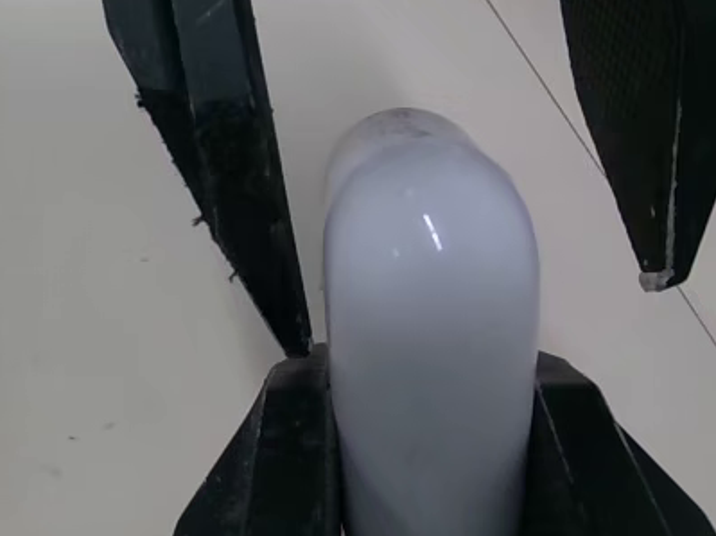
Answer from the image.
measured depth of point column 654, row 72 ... 3in
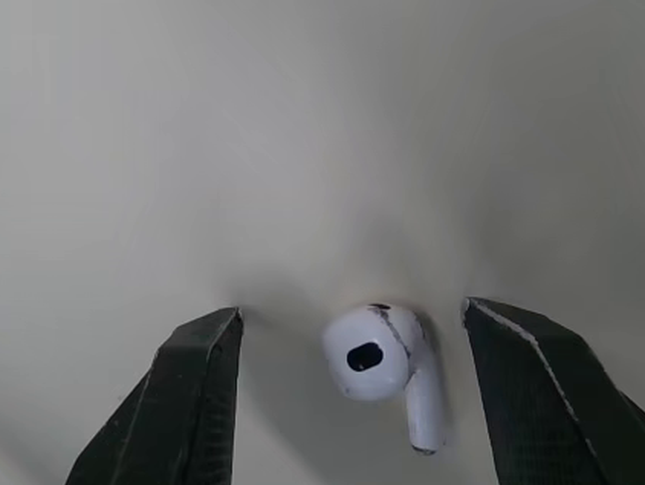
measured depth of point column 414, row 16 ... 3in
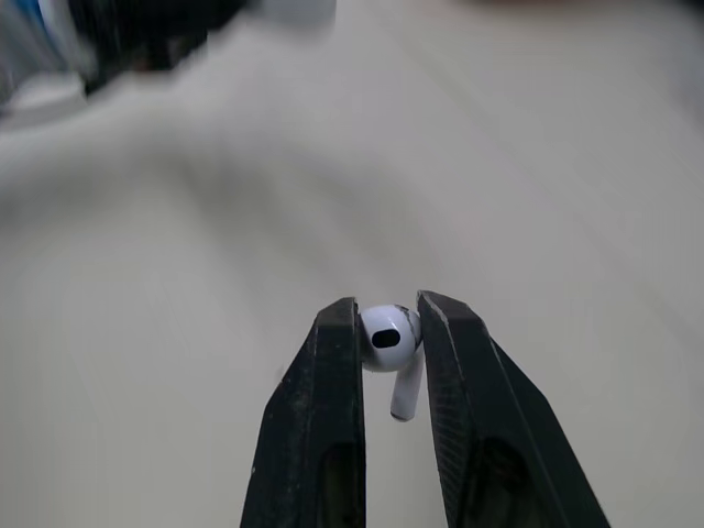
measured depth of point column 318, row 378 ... 3in
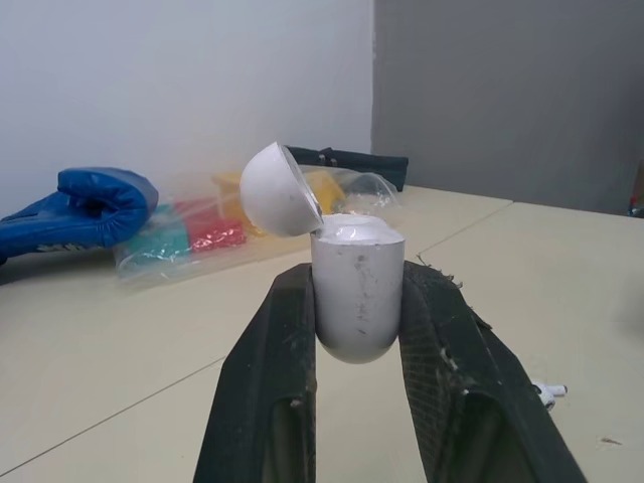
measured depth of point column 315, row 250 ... 3in
